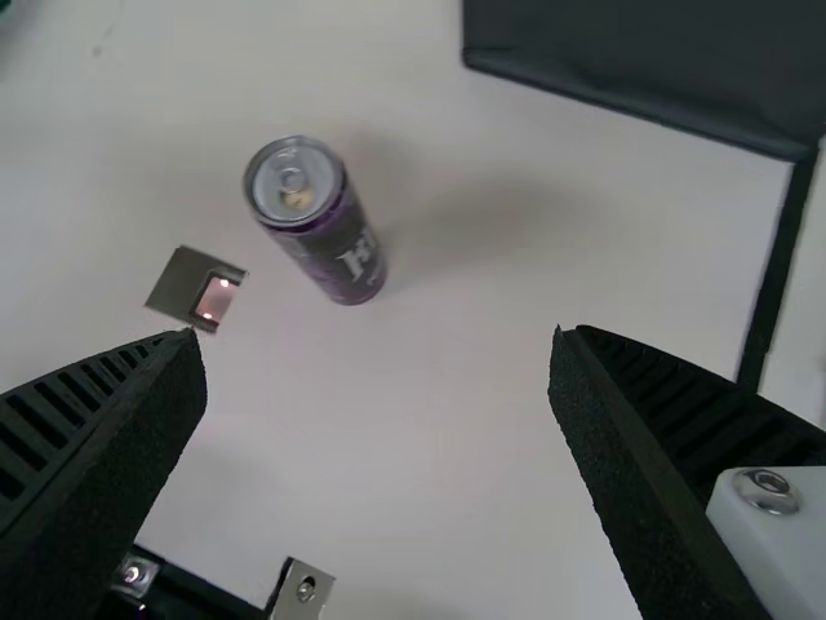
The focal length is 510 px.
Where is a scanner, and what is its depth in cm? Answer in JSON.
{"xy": [181, 288], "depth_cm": 42.1}
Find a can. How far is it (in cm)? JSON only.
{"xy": [318, 226], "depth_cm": 26.8}
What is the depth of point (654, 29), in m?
0.350
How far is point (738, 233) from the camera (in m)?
0.391
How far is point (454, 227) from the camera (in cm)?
41.2
